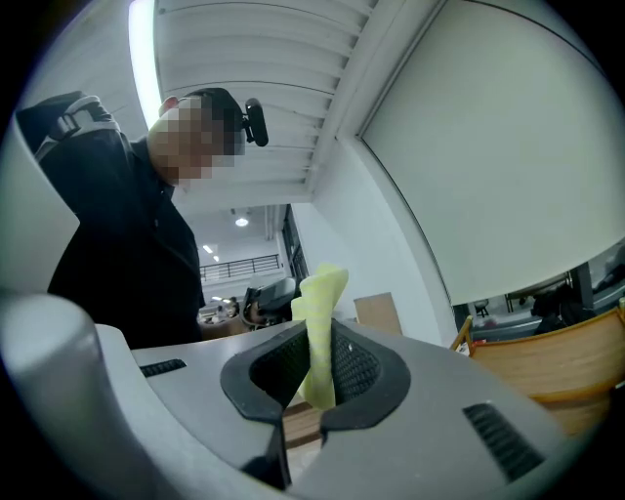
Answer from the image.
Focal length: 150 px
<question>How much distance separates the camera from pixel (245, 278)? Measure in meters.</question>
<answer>6.535</answer>
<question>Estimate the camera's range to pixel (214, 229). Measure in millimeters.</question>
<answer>5323</answer>
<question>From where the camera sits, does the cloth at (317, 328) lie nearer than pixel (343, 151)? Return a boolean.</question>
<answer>True</answer>
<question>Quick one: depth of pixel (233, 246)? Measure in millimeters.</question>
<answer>6405</answer>
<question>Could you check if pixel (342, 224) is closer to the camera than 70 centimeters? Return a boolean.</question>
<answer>False</answer>
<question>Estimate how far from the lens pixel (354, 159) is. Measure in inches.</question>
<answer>49.3</answer>
